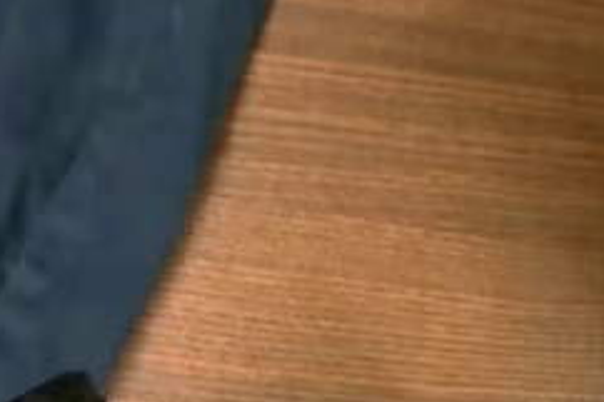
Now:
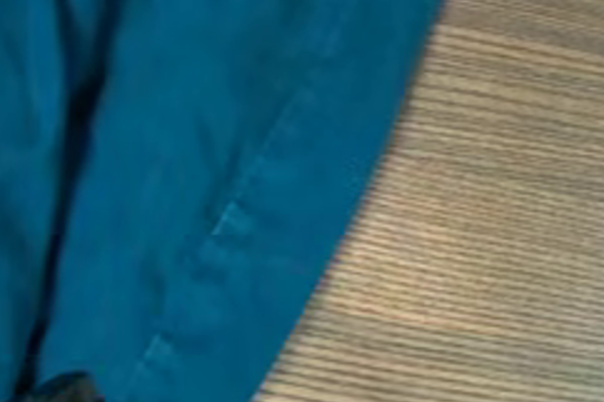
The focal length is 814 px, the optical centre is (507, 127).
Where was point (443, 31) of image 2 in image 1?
[264, 59]
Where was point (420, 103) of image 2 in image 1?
[242, 139]
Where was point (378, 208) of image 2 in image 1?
[197, 254]
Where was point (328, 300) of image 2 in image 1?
[144, 359]
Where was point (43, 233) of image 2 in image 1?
out of view
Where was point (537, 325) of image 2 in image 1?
[385, 370]
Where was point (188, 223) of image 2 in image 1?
out of view
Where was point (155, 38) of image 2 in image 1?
out of view
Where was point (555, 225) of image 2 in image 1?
[400, 261]
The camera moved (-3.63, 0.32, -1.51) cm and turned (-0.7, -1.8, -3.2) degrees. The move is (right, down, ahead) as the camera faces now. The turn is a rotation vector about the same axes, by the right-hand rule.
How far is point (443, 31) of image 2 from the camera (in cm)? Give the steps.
Match in image 1: (264, 59)
Lens distortion: small
Without the rotation = (264, 59) rotated by (0.7, 1.8, 3.2) degrees = (296, 37)
Disparity in x = 296 - 443 = -147 px
Pixels from centre = 296 - 507 = -211 px
Depth = (focal length × move right - pixels from centre × move ahead) / disparity = (814 × (-3.63) - (-211) × (-1.51)) / (-147) = (-2954.82 - 318.61) / (-147) = -3273.43 / (-147) = 22.3 cm
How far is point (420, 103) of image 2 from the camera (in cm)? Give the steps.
Match in image 1: (242, 139)
Lens distortion: small
Without the rotation = (242, 139) rotated by (0.7, 1.8, 3.2) degrees = (270, 115)
Disparity in x = 270 - 420 = -150 px
Pixels from centre = 270 - 507 = -237 px
Depth = (focal length × move right - pixels from centre × move ahead) / disparity = (814 × (-3.63) - (-237) × (-1.51)) / (-150) = (-2954.82 - 357.87) / (-150) = -3312.69 / (-150) = 22.1 cm
